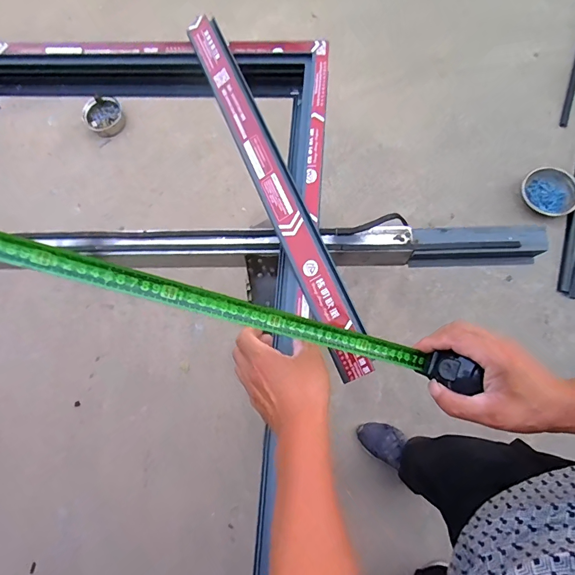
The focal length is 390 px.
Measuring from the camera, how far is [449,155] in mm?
1472

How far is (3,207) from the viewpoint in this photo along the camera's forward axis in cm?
149.8

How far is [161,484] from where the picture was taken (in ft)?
4.132

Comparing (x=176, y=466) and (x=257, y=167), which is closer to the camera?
(x=257, y=167)

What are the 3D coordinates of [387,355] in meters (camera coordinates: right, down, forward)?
(0.106, 0.073, 0.422)

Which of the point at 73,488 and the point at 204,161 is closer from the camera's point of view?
the point at 73,488

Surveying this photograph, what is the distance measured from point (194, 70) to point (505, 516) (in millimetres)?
792

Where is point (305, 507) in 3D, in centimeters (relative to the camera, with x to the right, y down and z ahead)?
(1.5, 18.4, 33.1)

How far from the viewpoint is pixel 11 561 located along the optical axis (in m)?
1.201

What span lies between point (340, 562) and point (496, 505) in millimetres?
242

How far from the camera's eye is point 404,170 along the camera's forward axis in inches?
58.34

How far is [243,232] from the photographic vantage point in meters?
0.675

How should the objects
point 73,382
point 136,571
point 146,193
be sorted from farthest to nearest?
point 146,193
point 73,382
point 136,571

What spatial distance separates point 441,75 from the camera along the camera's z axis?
1.518 meters

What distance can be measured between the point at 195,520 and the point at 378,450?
60.7cm

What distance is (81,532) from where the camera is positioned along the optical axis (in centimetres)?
121.7

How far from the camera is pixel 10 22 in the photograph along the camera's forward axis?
1.807 meters

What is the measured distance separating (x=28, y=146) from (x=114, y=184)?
400 mm

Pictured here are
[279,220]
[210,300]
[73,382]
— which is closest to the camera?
[210,300]

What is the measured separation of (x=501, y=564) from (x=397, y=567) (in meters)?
1.036

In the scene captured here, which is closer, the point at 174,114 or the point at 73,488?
the point at 73,488

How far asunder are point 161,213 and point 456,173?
1.137 m

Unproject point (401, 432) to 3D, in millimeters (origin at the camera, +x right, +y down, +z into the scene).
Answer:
(355, 453, 1233)
